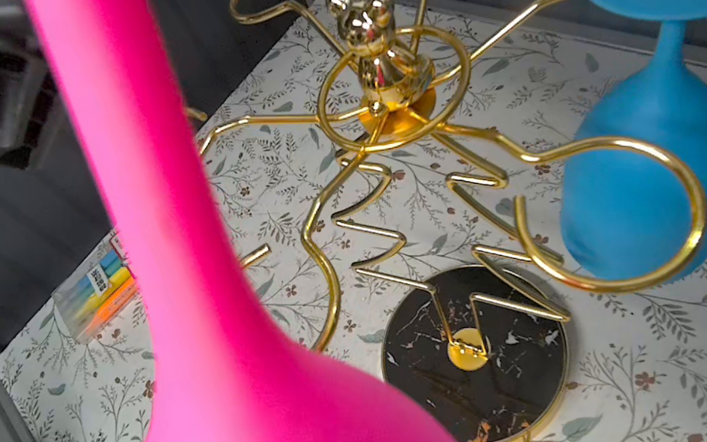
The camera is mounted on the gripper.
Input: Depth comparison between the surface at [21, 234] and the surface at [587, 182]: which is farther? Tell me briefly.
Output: Looks like the surface at [21, 234].
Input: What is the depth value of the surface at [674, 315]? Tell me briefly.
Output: I'd say 16.3 inches.
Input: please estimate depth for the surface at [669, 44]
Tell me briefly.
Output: I'd estimate 8.7 inches.
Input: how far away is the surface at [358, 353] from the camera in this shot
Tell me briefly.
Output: It's 19.1 inches away.
